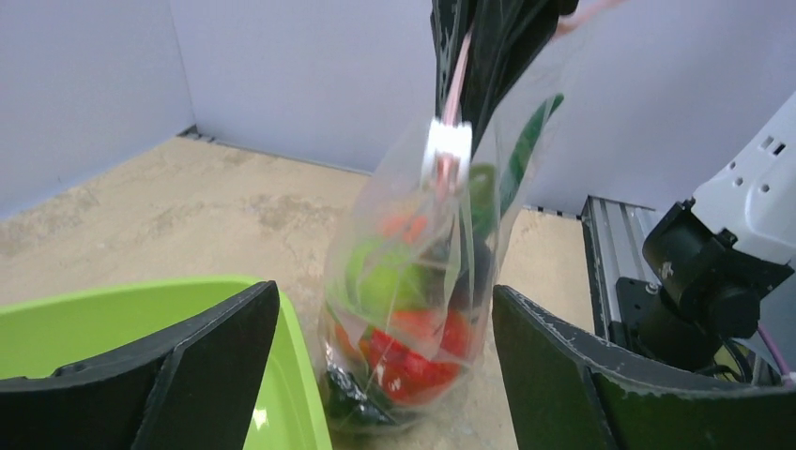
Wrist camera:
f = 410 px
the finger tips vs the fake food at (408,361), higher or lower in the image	higher
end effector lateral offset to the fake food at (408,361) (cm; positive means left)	-1.1
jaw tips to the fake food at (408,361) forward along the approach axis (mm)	18
